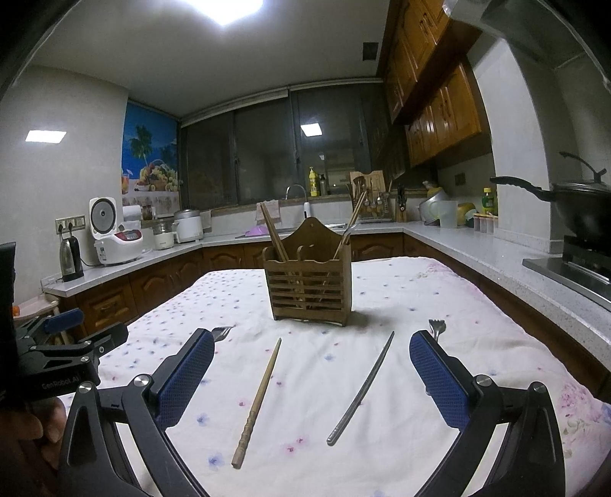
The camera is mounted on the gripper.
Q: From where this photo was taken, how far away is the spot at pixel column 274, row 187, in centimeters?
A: Roughly 216 cm.
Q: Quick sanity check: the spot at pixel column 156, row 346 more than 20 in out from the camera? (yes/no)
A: No
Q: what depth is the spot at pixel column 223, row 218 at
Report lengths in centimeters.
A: Roughly 214 cm.
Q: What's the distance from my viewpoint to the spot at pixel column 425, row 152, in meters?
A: I'd estimate 1.41 m.
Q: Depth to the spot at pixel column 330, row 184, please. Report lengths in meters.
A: Around 2.05 m.
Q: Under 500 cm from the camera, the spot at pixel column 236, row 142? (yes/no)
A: Yes
